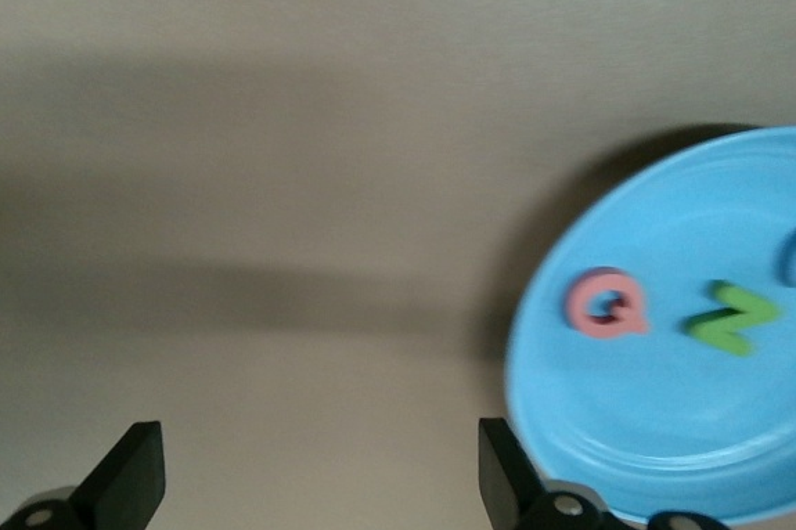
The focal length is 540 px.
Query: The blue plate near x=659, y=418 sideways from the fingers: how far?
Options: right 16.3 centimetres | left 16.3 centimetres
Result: right 16.3 centimetres
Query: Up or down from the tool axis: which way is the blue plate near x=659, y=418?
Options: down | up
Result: down
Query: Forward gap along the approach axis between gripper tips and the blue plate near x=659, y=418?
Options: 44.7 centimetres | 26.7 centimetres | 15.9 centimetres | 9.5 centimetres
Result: 9.5 centimetres
